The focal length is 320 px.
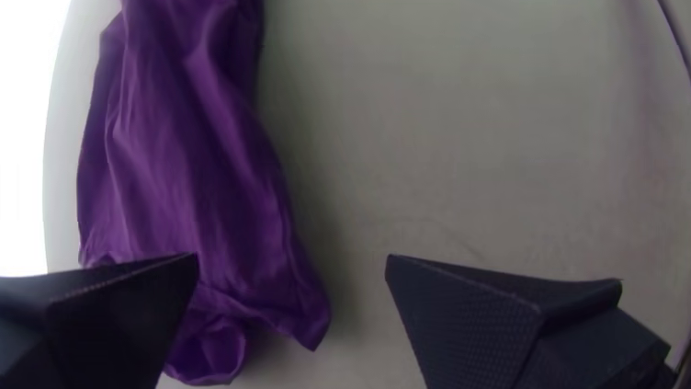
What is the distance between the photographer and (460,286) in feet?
0.23

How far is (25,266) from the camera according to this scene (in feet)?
1.15

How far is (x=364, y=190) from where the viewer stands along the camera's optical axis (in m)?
0.16

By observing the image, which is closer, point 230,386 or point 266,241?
point 266,241

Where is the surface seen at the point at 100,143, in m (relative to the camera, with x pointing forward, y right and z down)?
(0.221, -0.218, -0.046)

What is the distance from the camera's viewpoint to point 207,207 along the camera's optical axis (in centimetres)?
15.5

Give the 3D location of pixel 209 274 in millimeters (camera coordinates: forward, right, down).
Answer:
(158, -73, 45)

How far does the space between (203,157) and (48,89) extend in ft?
1.73

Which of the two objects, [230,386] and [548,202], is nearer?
[548,202]

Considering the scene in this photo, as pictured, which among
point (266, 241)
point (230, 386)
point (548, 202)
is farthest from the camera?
point (230, 386)

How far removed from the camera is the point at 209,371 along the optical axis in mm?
176

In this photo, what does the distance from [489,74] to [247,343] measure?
206 millimetres

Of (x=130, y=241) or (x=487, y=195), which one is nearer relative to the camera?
(x=487, y=195)

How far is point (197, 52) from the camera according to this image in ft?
0.54

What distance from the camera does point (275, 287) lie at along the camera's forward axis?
15.5cm

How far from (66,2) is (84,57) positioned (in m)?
0.32

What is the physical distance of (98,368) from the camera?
0.147 feet

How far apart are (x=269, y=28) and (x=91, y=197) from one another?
0.23m

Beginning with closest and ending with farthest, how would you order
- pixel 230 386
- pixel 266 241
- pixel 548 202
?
pixel 548 202
pixel 266 241
pixel 230 386

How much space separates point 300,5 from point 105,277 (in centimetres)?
19.1

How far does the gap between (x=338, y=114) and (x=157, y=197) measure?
0.406 feet

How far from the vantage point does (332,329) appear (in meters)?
0.17

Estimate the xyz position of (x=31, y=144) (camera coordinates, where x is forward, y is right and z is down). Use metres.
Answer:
(0.364, -0.571, -0.088)
